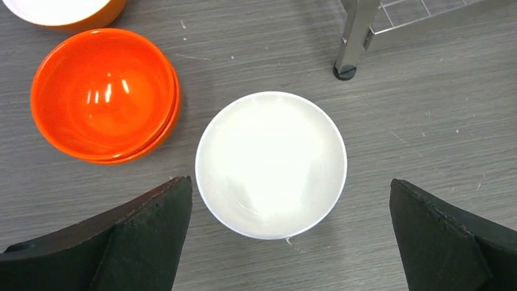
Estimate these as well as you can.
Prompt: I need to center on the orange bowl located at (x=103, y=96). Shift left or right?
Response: left

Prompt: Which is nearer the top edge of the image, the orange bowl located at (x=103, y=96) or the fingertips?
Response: the orange bowl located at (x=103, y=96)

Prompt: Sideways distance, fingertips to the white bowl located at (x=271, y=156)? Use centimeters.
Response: left 1.9 cm

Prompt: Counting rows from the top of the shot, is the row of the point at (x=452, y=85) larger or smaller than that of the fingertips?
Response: smaller

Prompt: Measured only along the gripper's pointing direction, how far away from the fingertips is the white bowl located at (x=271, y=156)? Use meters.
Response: about 0.108 m

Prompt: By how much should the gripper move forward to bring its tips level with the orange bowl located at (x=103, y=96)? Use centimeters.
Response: about 14.3 cm

